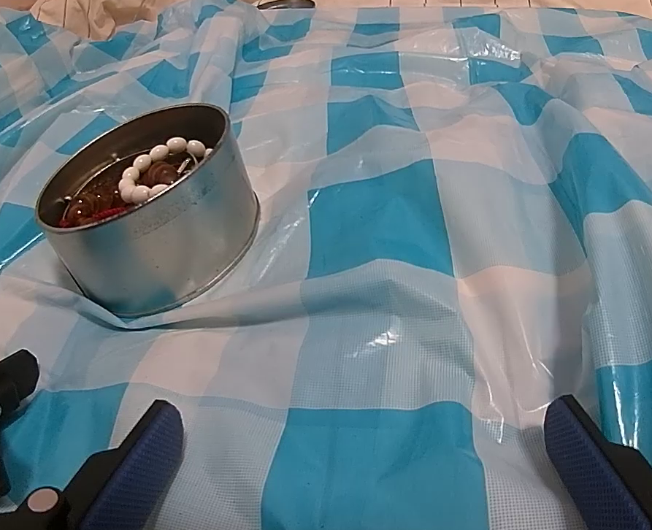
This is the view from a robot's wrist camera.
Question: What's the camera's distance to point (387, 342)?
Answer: 13.9 centimeters

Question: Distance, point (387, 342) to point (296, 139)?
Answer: 16.0 centimeters

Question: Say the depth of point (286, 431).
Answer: 12.2 centimeters

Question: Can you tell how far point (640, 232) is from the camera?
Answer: 11.3 centimeters

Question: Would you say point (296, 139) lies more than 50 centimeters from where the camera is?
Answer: no

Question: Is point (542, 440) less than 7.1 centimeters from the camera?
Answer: no

